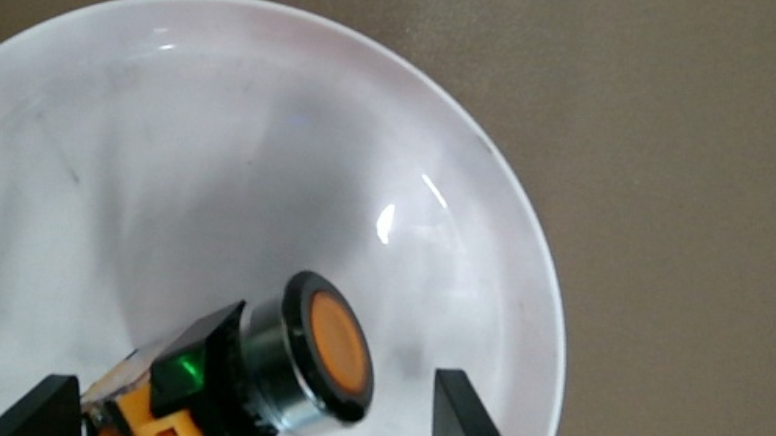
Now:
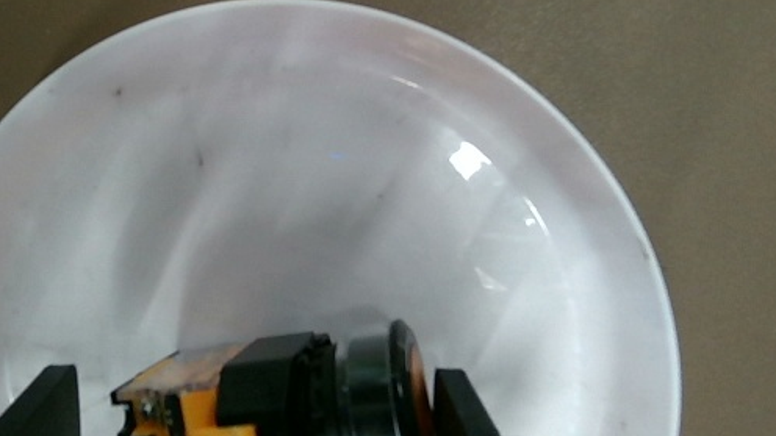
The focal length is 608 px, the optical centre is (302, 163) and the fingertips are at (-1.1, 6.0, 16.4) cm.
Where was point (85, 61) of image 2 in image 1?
out of view
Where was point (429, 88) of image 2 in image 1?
[263, 53]
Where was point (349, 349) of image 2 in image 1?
[252, 315]
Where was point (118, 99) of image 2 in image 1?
out of view
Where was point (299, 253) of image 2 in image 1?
[198, 236]
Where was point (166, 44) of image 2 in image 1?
[2, 77]
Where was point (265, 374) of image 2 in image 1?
[186, 360]
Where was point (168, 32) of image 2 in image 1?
out of view
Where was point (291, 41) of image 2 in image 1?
[122, 42]
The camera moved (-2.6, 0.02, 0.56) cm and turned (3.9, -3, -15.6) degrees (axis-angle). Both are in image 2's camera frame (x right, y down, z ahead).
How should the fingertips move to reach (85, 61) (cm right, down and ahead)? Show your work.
In image 1: out of view, so can't triangulate
Estimated depth ≈ 14.8 cm
Right of the camera = (x - centre x) * depth / focal length = (85 - 302) * 14.8 / 608 = -5.3 cm
Down from the camera = (y - centre y) * depth / focal length = (61 - 163) * 14.8 / 608 = -2.5 cm
Offset = (right, down, depth) - fingertips = (-5.3, -2.5, 14.8) - (-1.1, 6.0, 16.4) = (-4.2, -8.5, -1.6) cm
Is that point where the fingertips would close? no
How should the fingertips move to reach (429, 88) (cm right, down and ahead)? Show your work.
In image 1: (263, 53)
Lens distortion: small
Corrected for the turn = (263, 53) rotated by (-3.9, 3, 15.6) degrees = (320, 93)
Parallax in x = 320 - 429 = -109 px
Pixels from centre = 320 - 302 = 18 px
Depth = (focal length * move right - pixels from centre * move ahead) / parallax = (608 * (-2.6) - 18 * 0.56) / (-109) = (-1580.8 - 10.08) / (-109) = -1590.88 / (-109) = 14.6 cm
Right of the camera = (x - centre x) * depth / focal length = (429 - 302) * 14.6 / 608 = 3.0 cm
Down from the camera = (y - centre y) * depth / focal length = (88 - 163) * 14.6 / 608 = -1.8 cm
Offset = (right, down, depth) - fingertips = (3.0, -1.8, 14.6) - (-1.1, 6.0, 16.4) = (4.1, -7.8, -1.8) cm
Is that point where the fingertips would close? no
